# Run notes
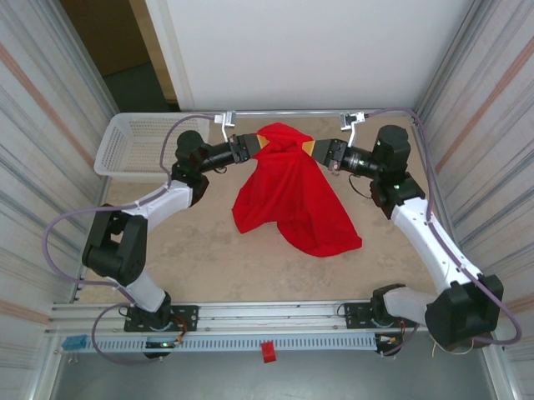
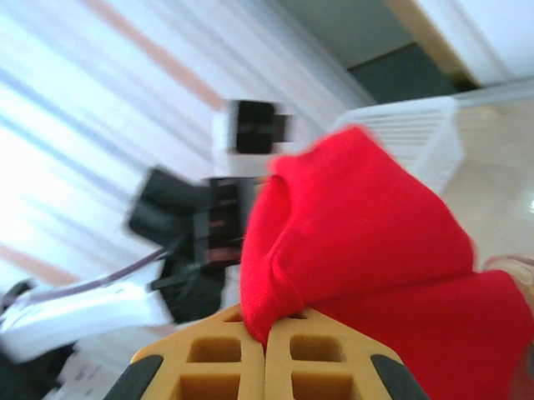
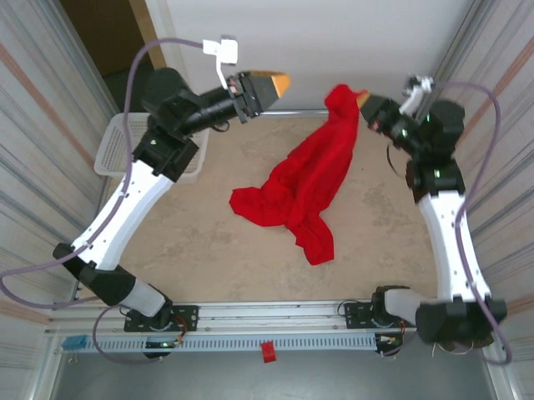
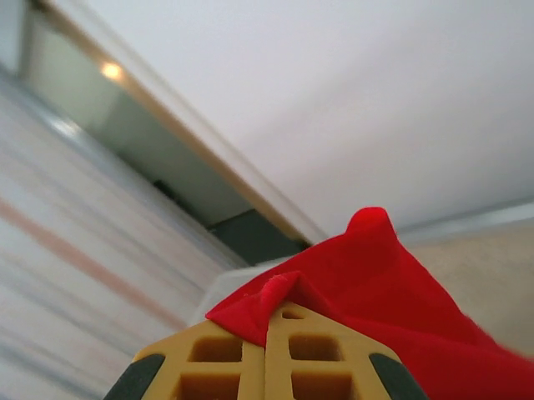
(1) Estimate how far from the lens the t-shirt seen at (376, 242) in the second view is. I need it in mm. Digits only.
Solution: 98
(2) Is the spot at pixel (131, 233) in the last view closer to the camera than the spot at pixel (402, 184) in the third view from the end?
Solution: no
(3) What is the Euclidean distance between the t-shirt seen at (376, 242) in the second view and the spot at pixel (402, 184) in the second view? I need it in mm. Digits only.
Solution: 25
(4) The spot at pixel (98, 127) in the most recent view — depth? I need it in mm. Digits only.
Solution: 3466
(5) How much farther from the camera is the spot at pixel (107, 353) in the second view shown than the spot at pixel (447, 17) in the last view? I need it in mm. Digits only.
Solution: 339
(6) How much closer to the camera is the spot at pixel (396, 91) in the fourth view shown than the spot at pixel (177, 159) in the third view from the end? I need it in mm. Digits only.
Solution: 232
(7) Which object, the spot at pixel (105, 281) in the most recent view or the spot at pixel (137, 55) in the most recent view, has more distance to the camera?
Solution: spot at pixel (105, 281) in the most recent view
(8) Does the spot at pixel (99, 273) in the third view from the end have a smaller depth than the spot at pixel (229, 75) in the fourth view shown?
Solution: no
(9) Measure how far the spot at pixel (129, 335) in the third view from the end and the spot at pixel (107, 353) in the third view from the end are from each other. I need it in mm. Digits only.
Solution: 61
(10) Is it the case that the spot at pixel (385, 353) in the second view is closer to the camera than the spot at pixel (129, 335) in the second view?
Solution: yes
